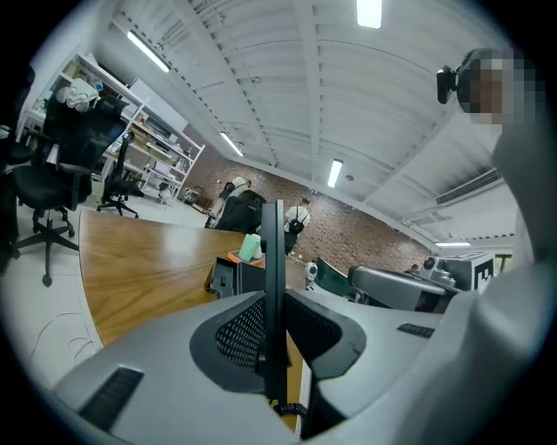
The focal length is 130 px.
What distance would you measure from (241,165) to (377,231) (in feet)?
16.347

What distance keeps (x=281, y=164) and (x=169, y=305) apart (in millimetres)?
4472

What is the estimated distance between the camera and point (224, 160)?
15.816 feet

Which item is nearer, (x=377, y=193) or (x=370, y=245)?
(x=377, y=193)

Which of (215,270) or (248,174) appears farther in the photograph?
(248,174)

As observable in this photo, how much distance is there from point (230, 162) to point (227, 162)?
119mm

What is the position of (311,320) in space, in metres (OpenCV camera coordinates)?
(0.020, 0.063, 0.069)

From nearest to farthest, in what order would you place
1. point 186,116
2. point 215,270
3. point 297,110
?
1. point 215,270
2. point 297,110
3. point 186,116

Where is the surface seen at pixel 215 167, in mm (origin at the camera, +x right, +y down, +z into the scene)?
(-2591, -2157, 4853)

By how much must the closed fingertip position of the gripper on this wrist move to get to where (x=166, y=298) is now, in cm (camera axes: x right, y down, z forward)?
(-19.1, 7.6, 4.6)

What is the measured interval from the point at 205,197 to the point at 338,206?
15.260 ft

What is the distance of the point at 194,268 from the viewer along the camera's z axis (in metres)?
0.281

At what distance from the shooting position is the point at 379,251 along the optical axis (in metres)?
3.057

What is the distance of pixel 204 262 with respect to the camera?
13.09 inches

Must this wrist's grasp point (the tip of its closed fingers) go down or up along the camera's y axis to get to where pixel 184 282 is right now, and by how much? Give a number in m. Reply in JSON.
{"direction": "down", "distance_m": 0.075}

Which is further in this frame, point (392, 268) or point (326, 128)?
point (392, 268)

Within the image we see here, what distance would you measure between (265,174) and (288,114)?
93.04 inches

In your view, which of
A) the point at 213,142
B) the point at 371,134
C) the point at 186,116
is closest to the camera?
the point at 371,134

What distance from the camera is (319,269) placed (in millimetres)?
2894

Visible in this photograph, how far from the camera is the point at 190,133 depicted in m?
3.706

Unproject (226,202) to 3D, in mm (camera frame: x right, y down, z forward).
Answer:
(-535, -174, 1290)

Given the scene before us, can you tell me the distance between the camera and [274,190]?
13.366 ft

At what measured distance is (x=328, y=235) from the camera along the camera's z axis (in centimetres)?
345.8

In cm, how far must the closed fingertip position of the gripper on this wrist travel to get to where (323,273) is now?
317.4

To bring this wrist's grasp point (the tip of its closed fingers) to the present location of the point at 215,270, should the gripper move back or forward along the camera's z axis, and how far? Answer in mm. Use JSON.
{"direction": "forward", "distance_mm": 91}

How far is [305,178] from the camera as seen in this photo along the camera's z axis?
3.903 m

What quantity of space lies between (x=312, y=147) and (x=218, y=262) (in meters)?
2.809
